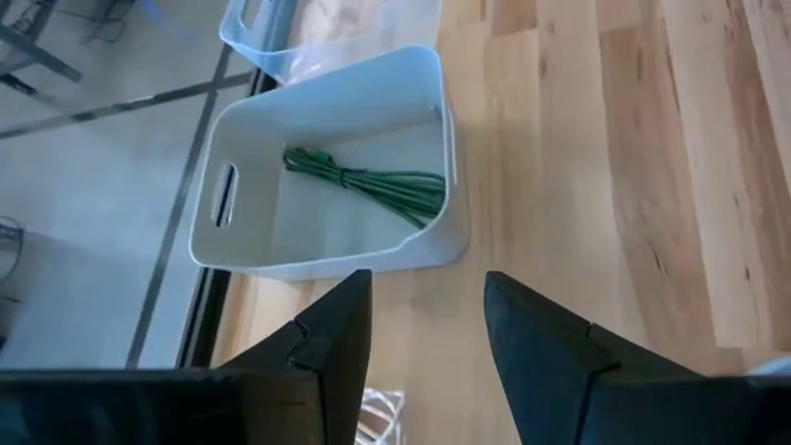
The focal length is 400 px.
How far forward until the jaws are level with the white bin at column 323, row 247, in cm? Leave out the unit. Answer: 21.6
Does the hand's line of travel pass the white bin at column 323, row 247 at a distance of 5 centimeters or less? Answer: No.
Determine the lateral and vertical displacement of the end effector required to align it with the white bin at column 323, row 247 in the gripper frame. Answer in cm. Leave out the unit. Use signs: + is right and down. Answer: (-7.5, 7.7)
